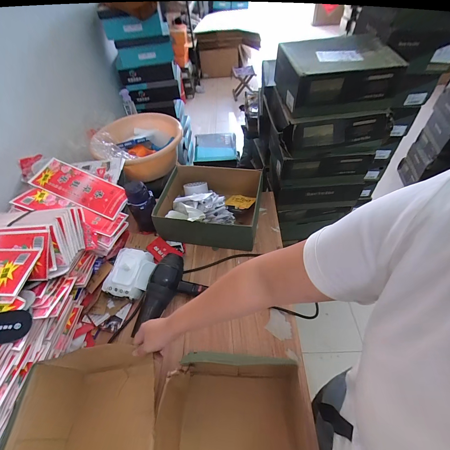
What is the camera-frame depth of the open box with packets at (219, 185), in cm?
87.7
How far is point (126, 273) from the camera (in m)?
0.722
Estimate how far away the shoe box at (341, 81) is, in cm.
83.1
